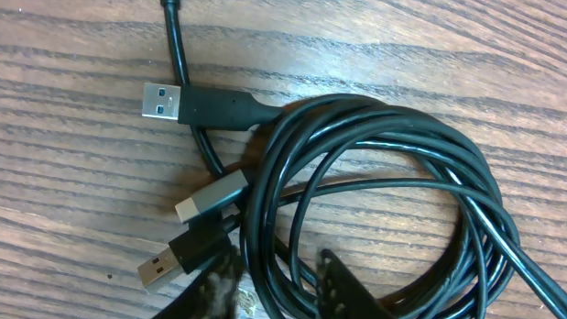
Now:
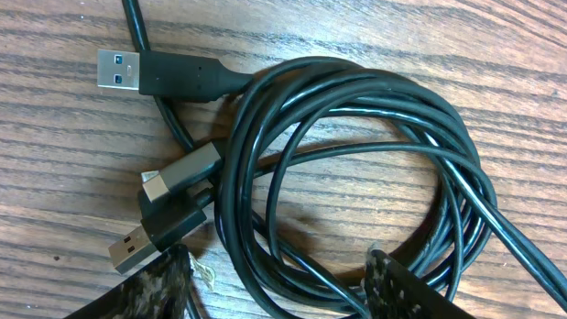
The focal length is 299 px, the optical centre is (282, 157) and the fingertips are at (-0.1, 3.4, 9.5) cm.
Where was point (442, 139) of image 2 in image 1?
[463, 175]
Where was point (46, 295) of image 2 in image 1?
[98, 311]
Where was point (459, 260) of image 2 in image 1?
[483, 298]
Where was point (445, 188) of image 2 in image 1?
[467, 223]
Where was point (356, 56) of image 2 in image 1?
[393, 97]
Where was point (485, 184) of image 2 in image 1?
[507, 222]
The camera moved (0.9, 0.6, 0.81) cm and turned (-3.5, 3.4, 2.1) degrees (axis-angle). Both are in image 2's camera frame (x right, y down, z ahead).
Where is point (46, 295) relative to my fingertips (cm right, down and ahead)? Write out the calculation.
Same point in image 1: (98, 311)
Lens distortion: small
With the camera's turn undone = (98, 311) rotated by (3.5, -3.4, -2.1) degrees = (84, 301)
Shift in x = 84 - 46 = 38 px
Pixels from centre = 84 - 282 = -198 px
Depth = (focal length * move right - pixels from centre * move ahead) / shift = (299 * 0.9 - (-198) * 0.81) / 38 = (269.1 - (-160.38)) / 38 = 429.48 / 38 = 11.3 cm
Right of the camera = (x - centre x) * depth / focal length = (46 - 282) * 11.3 / 299 = -8.9 cm
Down from the camera = (y - centre y) * depth / focal length = (295 - 157) * 11.3 / 299 = 5.2 cm
Offset = (right, down, depth) - fingertips = (-8.9, 5.2, 11.3) - (-0.1, 3.4, 9.5) = (-8.8, 1.8, 1.8) cm
Between the fingers? no
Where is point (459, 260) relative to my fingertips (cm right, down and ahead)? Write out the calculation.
Same point in image 1: (483, 298)
Lens distortion: small
With the camera's turn undone = (483, 298) rotated by (3.5, -3.4, -2.1) degrees = (458, 265)
Shift in y = 265 - 260 = 5 px, too small to triangulate
Depth by eye ≈ 13.4 cm
Right of the camera ≈ 8.1 cm
Down from the camera ≈ 4.7 cm
Offset = (right, down, depth) - fingertips = (8.1, 4.7, 13.4) - (-0.1, 3.4, 9.5) = (8.2, 1.3, 3.9) cm
Between the fingers? no
